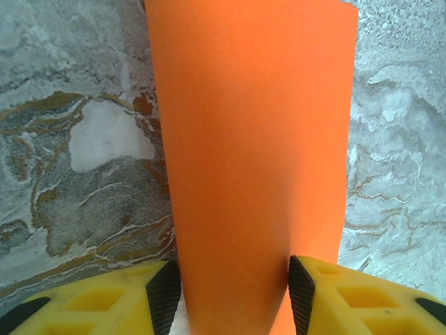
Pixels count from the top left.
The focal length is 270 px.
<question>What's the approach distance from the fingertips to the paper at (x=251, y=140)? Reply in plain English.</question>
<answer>Approx. 9 mm.</answer>
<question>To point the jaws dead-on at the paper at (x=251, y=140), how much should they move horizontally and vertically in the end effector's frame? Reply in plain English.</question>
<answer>Move 6 mm right and 44 mm up to align with the paper at (x=251, y=140).</answer>
